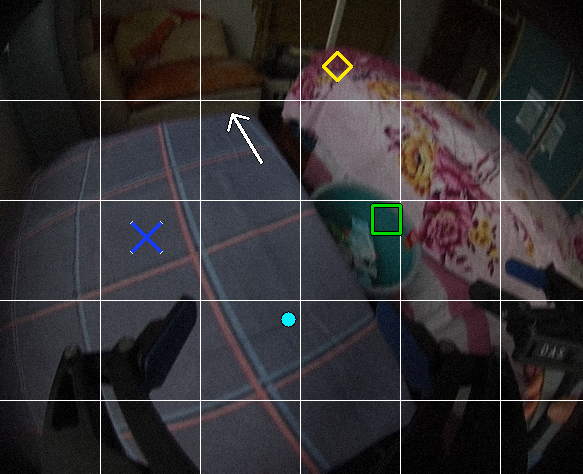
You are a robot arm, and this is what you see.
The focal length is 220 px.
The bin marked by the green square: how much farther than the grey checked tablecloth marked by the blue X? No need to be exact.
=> ~0.21m
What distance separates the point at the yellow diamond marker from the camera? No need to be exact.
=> ~0.54m
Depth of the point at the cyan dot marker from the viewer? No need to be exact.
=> ~0.22m
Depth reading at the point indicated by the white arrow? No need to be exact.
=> ~0.42m
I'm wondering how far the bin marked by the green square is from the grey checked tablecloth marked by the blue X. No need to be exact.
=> ~0.45m
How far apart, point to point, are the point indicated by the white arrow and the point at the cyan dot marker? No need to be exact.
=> ~0.42m
